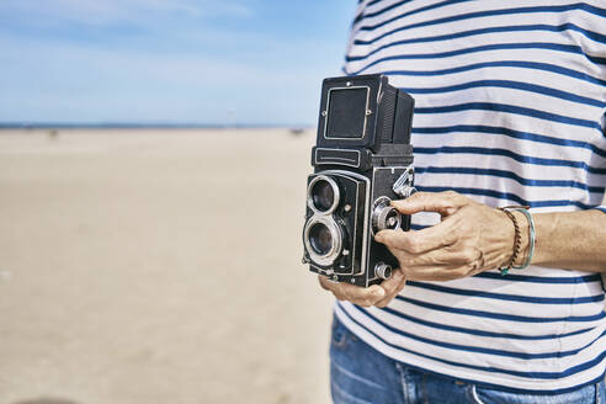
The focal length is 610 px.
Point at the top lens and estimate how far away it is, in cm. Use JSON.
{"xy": [323, 195], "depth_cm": 62.6}
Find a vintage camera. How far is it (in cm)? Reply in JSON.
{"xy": [357, 177], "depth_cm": 59.0}
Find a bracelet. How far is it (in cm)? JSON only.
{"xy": [515, 240], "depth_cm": 55.5}
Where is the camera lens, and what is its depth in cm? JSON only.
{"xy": [323, 239], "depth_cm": 63.6}
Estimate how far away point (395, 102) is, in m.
0.608
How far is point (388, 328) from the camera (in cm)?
65.9
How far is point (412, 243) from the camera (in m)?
0.546
